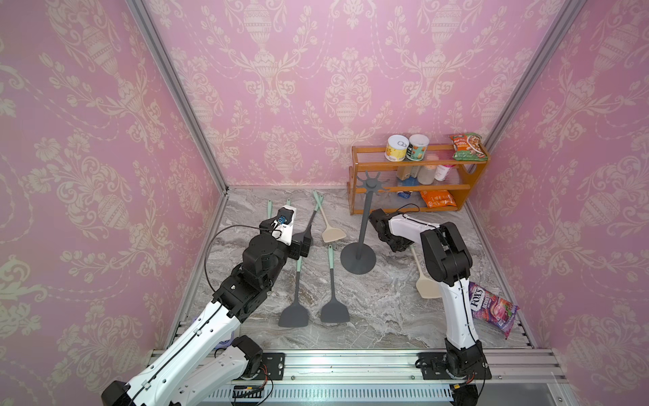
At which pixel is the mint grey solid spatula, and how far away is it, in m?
(336, 311), 0.835 m
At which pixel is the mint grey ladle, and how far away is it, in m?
(295, 315), 0.855 m
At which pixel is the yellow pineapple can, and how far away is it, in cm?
(395, 151), 87.7 cm
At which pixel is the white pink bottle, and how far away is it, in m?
(442, 170), 0.985 m
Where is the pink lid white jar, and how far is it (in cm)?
(426, 174), 101.0 cm
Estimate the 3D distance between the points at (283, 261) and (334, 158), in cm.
65.7
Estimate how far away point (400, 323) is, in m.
0.833
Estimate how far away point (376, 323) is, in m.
0.833
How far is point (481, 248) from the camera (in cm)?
102.0
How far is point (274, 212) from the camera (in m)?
1.135
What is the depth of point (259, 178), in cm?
122.9
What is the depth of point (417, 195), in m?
1.184
